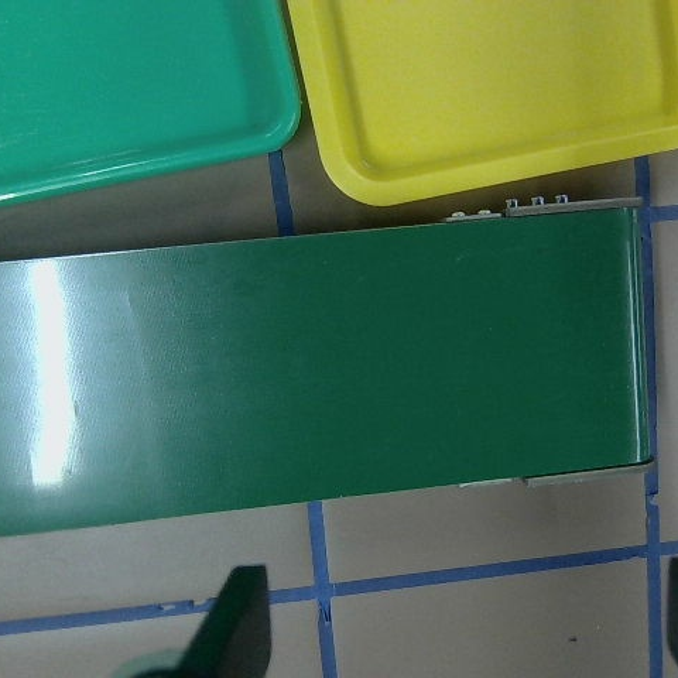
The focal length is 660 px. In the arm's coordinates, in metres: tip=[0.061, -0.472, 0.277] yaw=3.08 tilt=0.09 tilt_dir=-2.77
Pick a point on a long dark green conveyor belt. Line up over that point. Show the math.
Long dark green conveyor belt: at (301, 380)
Spot straight below the gripper: (405, 415)
Error right in the picture ≈ -0.057 m
Error up in the picture ≈ 0.022 m
Picture right, in the arm's axes = (cos(yaw), sin(yaw)) = (cos(3.08), sin(3.08)) = (-0.998, 0.062)
Picture up, in the arm's axes = (-sin(yaw), cos(yaw)) = (-0.062, -0.998)
Move = error right * picture right + error up * picture up = -0.057 * (-0.998, 0.062) + 0.022 * (-0.062, -0.998) = (0.056, -0.025) m
Goal = tip + move = (0.061, -0.472) + (0.056, -0.025) = (0.117, -0.497) m
Length of the move = sqrt(0.056^2 + (-0.025)^2) = 0.061 m
Lined up to begin with (within 0.02 m)? 0.061 >= 0.02, so no
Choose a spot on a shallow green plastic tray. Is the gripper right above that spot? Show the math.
Shallow green plastic tray: at (100, 85)
Spot straight below the gripper: (405, 415)
Error right in the picture ≈ -0.176 m
Error up in the picture ≈ 0.198 m
Picture right, in the arm's axes = (cos(yaw), sin(yaw)) = (cos(3.08), sin(3.08)) = (-0.998, 0.062)
Picture up, in the arm's axes = (-sin(yaw), cos(yaw)) = (-0.062, -0.998)
Move = error right * picture right + error up * picture up = -0.176 * (-0.998, 0.062) + 0.198 * (-0.062, -0.998) = (0.163, -0.209) m
Goal = tip + move = (0.061, -0.472) + (0.163, -0.209) = (0.224, -0.681) m
Length of the move = sqrt(0.163^2 + (-0.209)^2) = 0.265 m
Lined up (within 0.02 m)? 0.265 >= 0.02, so no
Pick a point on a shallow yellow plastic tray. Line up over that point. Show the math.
Shallow yellow plastic tray: at (512, 71)
Spot straight below the gripper: (405, 415)
Error right in the picture ≈ 0.075 m
Error up in the picture ≈ 0.208 m
Picture right, in the arm's axes = (cos(yaw), sin(yaw)) = (cos(3.08), sin(3.08)) = (-0.998, 0.062)
Picture up, in the arm's axes = (-sin(yaw), cos(yaw)) = (-0.062, -0.998)
Move = error right * picture right + error up * picture up = 0.075 * (-0.998, 0.062) + 0.208 * (-0.062, -0.998) = (-0.088, -0.203) m
Goal = tip + move = (0.061, -0.472) + (-0.088, -0.203) = (-0.027, -0.675) m
Length of the move = sqrt((-0.088)^2 + (-0.203)^2) = 0.221 m
Lined up to begin with (within 0.02 m)? 0.221 >= 0.02, so no
